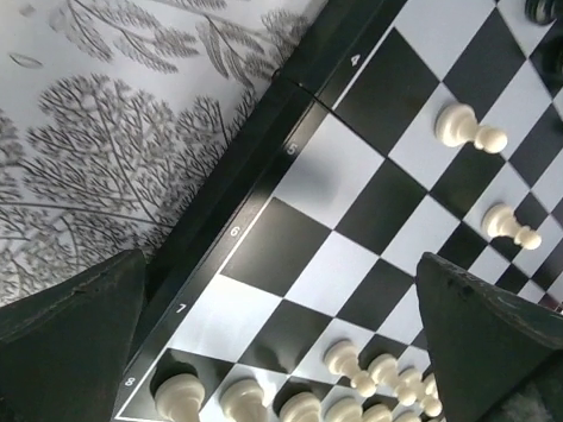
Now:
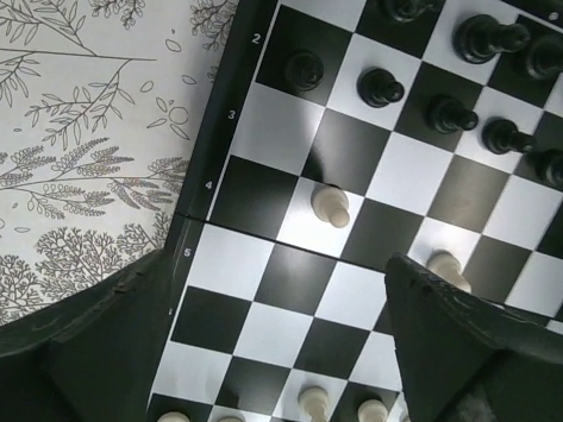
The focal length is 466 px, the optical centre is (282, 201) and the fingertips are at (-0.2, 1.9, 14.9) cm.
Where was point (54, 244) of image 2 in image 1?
[76, 102]
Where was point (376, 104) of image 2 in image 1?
[534, 20]
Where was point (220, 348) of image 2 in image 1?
[273, 289]
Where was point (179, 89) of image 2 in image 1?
out of view
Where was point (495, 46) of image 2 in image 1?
out of view
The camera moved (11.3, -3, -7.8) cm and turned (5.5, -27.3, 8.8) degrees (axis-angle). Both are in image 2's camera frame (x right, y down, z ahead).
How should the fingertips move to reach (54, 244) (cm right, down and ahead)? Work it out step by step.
Match in image 1: (76, 102)
Lens distortion: small
With the camera's turn undone = (76, 102) rotated by (-5.5, 27.3, -8.8) degrees = (303, 168)
Shift in x = 303 − 54 = 249 px
Pixels from centre = 303 − 282 = 21 px
Depth = (focal length × move right − pixels from centre × move ahead) / shift = (466 × 11.3 − 21 × (-7.8)) / 249 = (5265.8 − (-163.8)) / 249 = 5429.6 / 249 = 21.8 cm
Right of the camera = (x − centre x) × depth / focal length = (54 − 282) × 21.8 / 466 = -10.7 cm
Down from the camera = (y − centre y) × depth / focal length = (244 − 201) × 21.8 / 466 = 2.0 cm
From the fingertips = (right, down, depth) − fingertips = (-10.7, 2.0, 21.8) − (-0.2, 1.9, 14.9) = (-10.5, 0.1, 6.9) cm
Between the fingers? no
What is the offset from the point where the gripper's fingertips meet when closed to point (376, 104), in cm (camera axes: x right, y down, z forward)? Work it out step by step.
Match in image 1: (534, 20)
Lens distortion: small
With the camera's turn undone = (534, 20) rotated by (-5.5, 27.3, -8.8) degrees = (882, -81)
Shift in x = 882 − 376 = 506 px
Pixels from centre = 882 − 282 = 600 px
Depth = (focal length × move right − pixels from centre × move ahead) / shift = (466 × 11.3 − 600 × (-7.8)) / 506 = (5265.8 − (-4680)) / 506 = 9945.8 / 506 = 19.7 cm
Right of the camera = (x − centre x) × depth / focal length = (376 − 282) × 19.7 / 466 = 4.0 cm
Down from the camera = (y − centre y) × depth / focal length = (104 − 201) × 19.7 / 466 = -4.1 cm
From the fingertips = (right, down, depth) − fingertips = (4.0, -4.1, 19.7) − (-0.2, 1.9, 14.9) = (4.2, -6.0, 4.8) cm
Between the fingers? no
